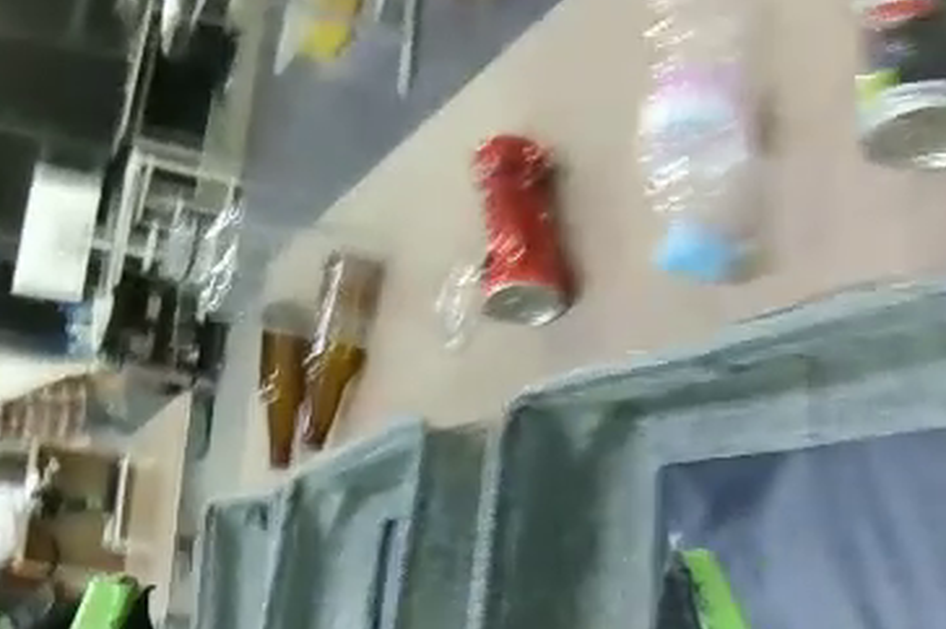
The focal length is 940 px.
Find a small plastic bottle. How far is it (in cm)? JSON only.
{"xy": [692, 157], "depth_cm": 42.7}
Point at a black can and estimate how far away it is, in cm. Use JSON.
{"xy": [900, 14], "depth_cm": 31.0}
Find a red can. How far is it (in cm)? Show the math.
Position in the image: (515, 227)
Edge pixels: (520, 135), (529, 322)
Span in the image = √((529 − 520)² + (322 − 135)²) = 187 px
Real span ≈ 12.4 cm
Depth = focal length × real span / span in the image = 940 × 12.4 / 187 = 62.3 cm
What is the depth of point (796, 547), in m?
0.362
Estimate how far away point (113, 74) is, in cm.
554.8
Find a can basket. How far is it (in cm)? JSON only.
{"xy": [796, 341], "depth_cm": 30.6}
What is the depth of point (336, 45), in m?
3.747
